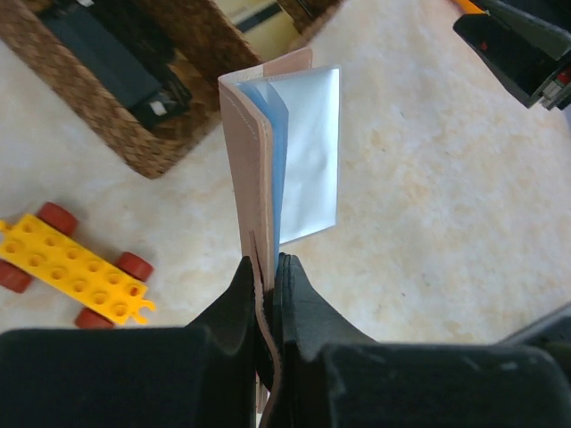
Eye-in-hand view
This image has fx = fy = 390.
What is the distance between the point at <143, 186> and the point at <280, 80>, measured point to point? Report lengths in metres.
0.19 m

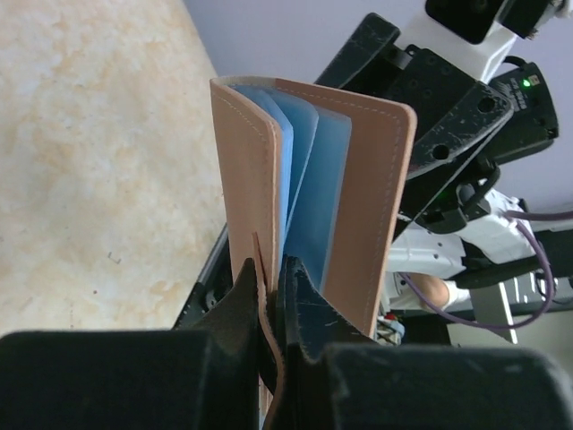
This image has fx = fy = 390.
What is the distance between the point at <522, 263> and the point at <562, 316>, measured point to point? Report lengths in metres.
4.85 m

